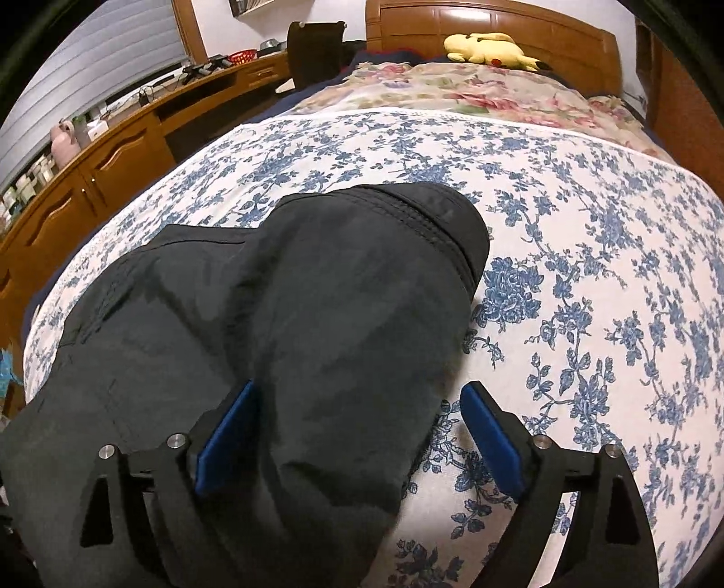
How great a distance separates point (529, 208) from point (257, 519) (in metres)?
0.327

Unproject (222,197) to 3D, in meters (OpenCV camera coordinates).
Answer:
(-0.187, -0.152, 0.331)

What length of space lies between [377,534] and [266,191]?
0.353 metres

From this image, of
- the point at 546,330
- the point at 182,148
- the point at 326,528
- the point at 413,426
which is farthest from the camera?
the point at 182,148

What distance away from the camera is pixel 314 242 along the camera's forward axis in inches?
4.79

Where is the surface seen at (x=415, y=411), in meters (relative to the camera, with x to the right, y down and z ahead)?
(0.023, 0.043, 0.112)

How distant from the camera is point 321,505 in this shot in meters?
0.087

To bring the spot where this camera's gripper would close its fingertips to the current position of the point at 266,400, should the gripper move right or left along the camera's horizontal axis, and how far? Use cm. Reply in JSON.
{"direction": "left", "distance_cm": 4.0}

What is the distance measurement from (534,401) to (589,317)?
87 mm

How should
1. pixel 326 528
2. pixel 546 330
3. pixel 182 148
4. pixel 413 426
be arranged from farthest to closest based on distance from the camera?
pixel 182 148 → pixel 546 330 → pixel 413 426 → pixel 326 528

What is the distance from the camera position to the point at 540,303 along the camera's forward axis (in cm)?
17.3

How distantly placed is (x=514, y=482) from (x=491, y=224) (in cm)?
22.3

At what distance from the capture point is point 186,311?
0.145 metres

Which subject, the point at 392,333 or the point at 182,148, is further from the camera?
the point at 182,148

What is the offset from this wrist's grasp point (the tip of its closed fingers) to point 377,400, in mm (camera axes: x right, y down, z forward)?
(6, -1, -25)

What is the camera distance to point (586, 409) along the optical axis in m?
0.121

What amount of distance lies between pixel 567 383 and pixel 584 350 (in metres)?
0.032

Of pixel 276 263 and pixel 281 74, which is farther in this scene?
pixel 281 74

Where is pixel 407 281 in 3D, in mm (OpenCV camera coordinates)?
(20, -11, 114)

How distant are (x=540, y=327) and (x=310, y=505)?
17.0cm

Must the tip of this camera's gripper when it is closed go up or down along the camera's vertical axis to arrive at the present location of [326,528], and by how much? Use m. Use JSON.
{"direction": "down", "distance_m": 0.049}

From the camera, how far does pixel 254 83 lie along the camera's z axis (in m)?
1.006

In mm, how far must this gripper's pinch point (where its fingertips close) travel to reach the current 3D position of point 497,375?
81

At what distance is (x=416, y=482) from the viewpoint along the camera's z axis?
0.386ft

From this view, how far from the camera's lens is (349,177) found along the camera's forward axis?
1.006 ft

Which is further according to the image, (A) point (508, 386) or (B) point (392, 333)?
(A) point (508, 386)

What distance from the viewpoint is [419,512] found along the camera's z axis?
107 mm
